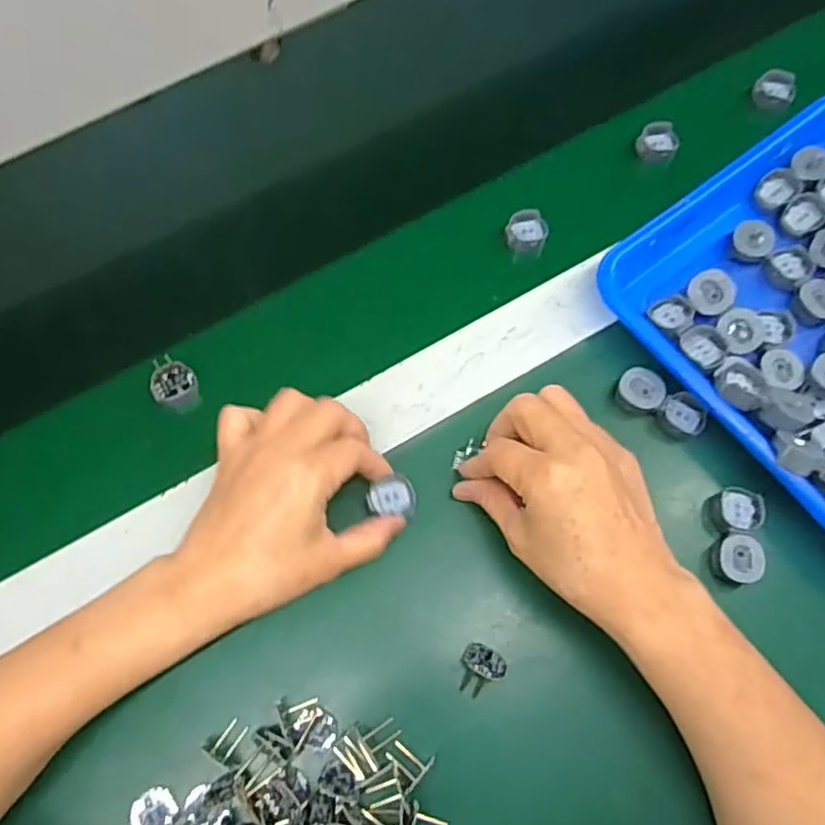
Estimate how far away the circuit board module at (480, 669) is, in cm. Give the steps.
Edge pixels: (476, 642), (476, 697)
Physical size ≈ 3.2 cm
Apparent size = 697 - 642 = 55 px
Focal length ≈ 660 px
Depth = focal length * physical size / apparent size = 660 * 3.2 / 55 = 38.4 cm
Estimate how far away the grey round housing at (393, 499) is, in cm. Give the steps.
Edge pixels: (365, 500), (416, 500)
Physical size ≈ 3.1 cm
Apparent size = 416 - 365 = 51 px
Depth = focal length * physical size / apparent size = 660 * 3.1 / 51 = 40.1 cm
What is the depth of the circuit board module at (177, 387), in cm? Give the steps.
Edge pixels: (174, 359), (174, 411)
Physical size ≈ 3.5 cm
Apparent size = 411 - 359 = 52 px
Depth = focal length * physical size / apparent size = 660 * 3.5 / 52 = 44.4 cm
